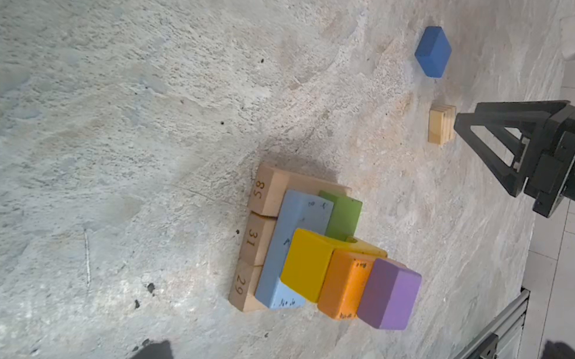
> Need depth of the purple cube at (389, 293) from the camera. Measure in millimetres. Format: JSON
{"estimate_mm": 194}
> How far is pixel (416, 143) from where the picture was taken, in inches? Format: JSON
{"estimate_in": 13.7}
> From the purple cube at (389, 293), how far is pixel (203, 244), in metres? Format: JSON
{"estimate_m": 0.100}
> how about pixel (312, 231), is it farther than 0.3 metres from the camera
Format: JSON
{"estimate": false}
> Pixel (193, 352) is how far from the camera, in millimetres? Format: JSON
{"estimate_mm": 237}
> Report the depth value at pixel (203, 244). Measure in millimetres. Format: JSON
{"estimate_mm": 224}
